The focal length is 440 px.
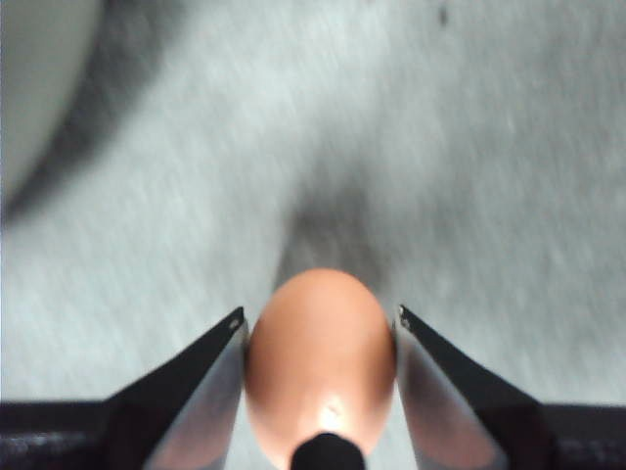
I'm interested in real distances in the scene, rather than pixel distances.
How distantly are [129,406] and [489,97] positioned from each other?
0.428ft

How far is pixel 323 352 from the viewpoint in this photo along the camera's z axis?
104 mm

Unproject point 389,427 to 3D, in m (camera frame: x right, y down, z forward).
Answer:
(0.023, 0.066, 0.150)

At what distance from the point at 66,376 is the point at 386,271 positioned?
4.80 inches

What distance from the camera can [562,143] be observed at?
0.457 feet

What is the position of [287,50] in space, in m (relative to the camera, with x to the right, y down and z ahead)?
(-0.011, -0.060, 0.145)

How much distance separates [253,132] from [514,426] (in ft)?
0.377

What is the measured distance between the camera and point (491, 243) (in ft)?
0.471

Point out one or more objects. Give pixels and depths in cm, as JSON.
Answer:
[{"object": "egg", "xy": [320, 357], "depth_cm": 10.3}]

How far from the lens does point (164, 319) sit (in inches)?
6.13

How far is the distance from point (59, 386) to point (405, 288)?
130mm

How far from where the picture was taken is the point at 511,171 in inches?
5.56

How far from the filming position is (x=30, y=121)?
11.7 cm

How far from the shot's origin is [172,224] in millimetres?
153

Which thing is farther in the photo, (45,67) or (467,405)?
(45,67)

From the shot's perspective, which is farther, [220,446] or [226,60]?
[226,60]

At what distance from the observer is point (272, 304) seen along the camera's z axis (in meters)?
0.121

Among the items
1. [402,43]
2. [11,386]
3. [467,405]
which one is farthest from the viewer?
[11,386]
